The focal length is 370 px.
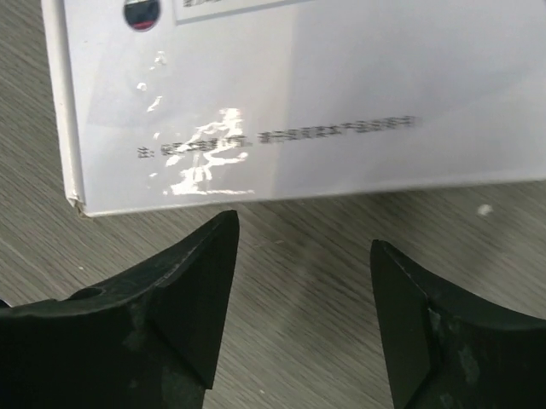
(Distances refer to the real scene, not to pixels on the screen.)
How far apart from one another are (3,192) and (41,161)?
0.100 feet

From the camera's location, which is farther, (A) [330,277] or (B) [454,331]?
(A) [330,277]

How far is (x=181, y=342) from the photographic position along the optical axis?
94mm

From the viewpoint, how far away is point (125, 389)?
2.69 inches

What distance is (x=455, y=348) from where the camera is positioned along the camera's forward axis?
0.209 feet

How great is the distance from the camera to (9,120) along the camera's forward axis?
0.212 metres

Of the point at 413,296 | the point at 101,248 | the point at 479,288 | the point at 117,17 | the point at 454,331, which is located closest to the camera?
the point at 454,331

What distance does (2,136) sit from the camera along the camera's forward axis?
0.214 meters

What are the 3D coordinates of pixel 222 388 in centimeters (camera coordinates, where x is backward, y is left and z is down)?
(-18.7, 2.5, 9.3)

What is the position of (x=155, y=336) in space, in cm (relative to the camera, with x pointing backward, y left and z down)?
(-7.9, 2.4, 2.8)

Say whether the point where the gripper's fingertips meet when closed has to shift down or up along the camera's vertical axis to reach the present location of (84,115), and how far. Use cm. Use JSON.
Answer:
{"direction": "up", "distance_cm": 4.7}

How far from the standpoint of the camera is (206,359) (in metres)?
0.116

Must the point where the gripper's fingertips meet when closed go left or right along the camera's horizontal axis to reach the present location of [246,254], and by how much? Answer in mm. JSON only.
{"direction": "left", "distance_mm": 23}

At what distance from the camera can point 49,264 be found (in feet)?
0.690

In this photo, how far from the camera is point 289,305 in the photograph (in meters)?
0.175

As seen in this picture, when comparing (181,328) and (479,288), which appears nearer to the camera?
(181,328)

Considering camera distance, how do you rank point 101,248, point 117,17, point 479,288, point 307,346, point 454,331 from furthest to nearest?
point 101,248 → point 307,346 → point 479,288 → point 117,17 → point 454,331

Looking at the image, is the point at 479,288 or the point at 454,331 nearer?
the point at 454,331

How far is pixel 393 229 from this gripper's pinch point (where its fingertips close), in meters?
0.045

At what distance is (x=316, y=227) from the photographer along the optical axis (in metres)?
0.169

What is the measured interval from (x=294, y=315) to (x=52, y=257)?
0.446 ft

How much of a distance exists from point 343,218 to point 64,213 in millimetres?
148

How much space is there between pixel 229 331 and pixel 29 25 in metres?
0.190

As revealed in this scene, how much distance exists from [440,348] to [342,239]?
0.314ft

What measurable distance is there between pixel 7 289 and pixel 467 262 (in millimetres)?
243

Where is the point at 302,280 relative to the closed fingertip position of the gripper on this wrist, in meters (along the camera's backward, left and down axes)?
(-0.023, -0.003, 0.018)

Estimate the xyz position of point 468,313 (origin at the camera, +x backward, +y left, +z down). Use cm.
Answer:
(-7.1, -4.0, 2.2)
